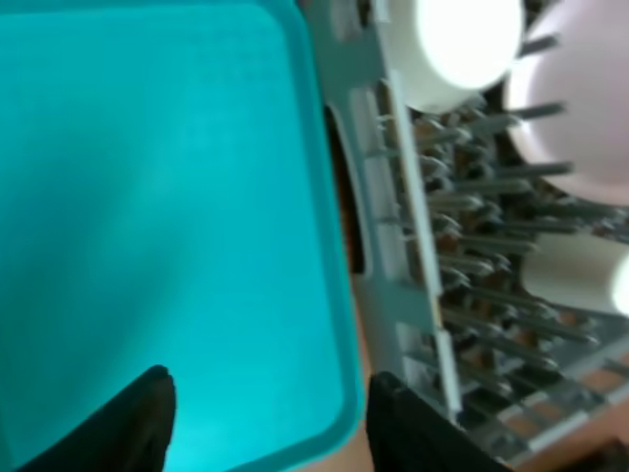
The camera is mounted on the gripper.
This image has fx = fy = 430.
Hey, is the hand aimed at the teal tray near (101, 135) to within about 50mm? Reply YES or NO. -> NO
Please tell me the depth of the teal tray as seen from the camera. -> It's 313mm away.
